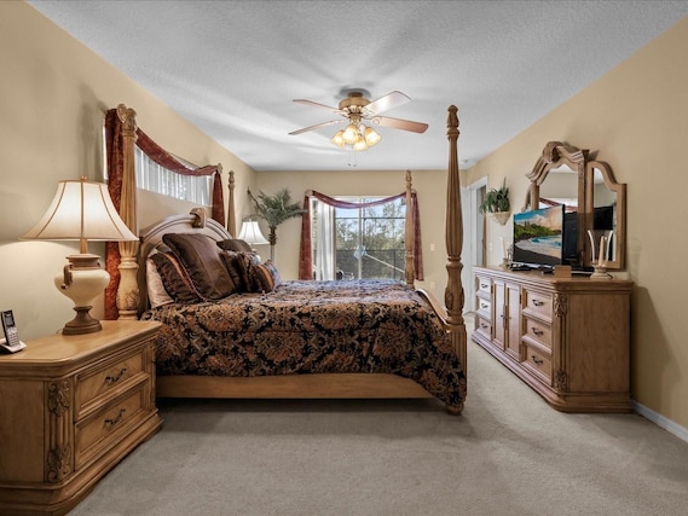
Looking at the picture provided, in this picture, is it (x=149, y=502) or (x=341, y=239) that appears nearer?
(x=149, y=502)

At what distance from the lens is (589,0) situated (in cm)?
203

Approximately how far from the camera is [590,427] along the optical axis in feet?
7.71

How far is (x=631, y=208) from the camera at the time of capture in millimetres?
2641

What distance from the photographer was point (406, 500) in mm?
1689

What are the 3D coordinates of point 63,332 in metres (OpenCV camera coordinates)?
(-1.47, 0.39, 2.03)

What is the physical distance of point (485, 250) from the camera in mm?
5805

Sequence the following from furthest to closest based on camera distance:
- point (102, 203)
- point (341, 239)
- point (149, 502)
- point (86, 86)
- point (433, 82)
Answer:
point (341, 239)
point (433, 82)
point (86, 86)
point (102, 203)
point (149, 502)

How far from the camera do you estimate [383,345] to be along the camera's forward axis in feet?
8.34

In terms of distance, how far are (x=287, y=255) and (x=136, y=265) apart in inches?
155

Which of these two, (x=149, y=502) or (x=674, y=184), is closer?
(x=149, y=502)

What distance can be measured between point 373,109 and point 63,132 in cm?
213

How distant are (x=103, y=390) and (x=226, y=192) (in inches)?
138

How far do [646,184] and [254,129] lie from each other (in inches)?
141

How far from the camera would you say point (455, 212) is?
264cm

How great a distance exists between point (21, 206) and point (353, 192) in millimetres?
4951

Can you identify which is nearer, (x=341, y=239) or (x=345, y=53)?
(x=345, y=53)

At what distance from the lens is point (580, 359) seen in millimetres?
2565

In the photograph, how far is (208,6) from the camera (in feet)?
6.90

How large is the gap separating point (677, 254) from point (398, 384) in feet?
6.19

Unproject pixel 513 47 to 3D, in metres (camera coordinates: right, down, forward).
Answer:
(1.12, -1.39, 2.49)

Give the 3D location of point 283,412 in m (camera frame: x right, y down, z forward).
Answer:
(-0.41, 1.06, 2.61)

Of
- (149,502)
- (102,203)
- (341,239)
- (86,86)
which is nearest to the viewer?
(149,502)
